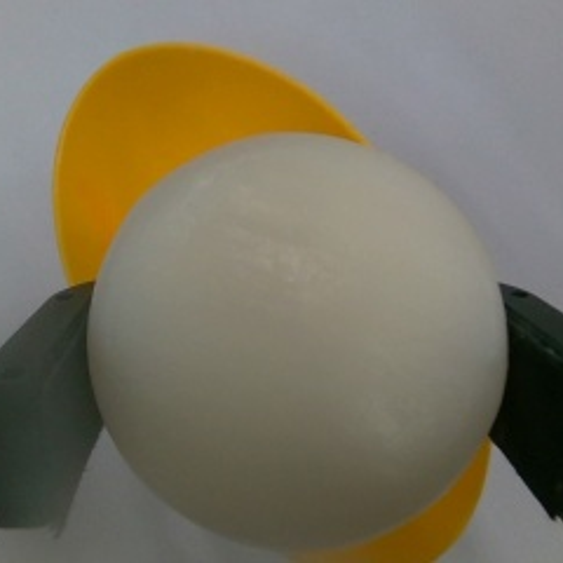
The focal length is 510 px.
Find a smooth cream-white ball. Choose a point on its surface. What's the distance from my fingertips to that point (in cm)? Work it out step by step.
Where the fingertips would meet: pixel (281, 310), depth ≈ 11.2 cm
Smooth cream-white ball: pixel (299, 334), depth ≈ 6.8 cm
Forward = object depth - fingertip depth = 6.8 - 11.2 = -4.4 cm
Right of the fingertips ≈ -0.1 cm
Down from the fingertips ≈ 0.1 cm
Total distance = √(forward² + right² + down²) = √((-4.4)² + (-0.1)² + 0.1²) = 4.4 cm
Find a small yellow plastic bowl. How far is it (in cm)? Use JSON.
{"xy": [177, 99], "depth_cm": 12.9}
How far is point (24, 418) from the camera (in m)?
0.065
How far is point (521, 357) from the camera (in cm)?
7.8
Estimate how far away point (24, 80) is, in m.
0.182
